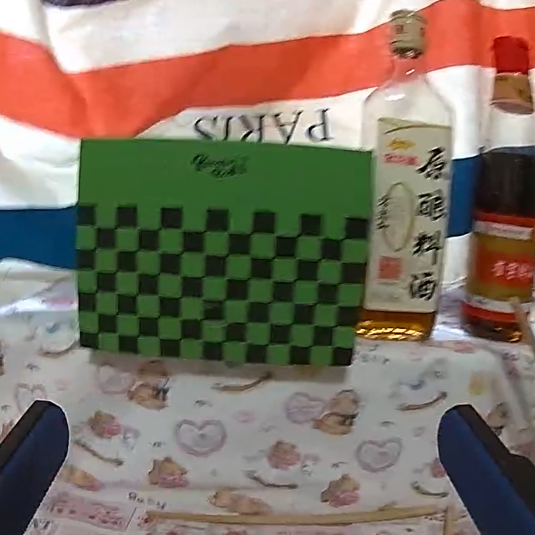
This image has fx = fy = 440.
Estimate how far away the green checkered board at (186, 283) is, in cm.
26.6
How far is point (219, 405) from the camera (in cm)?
28.9
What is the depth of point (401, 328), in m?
0.317
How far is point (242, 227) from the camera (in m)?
0.246
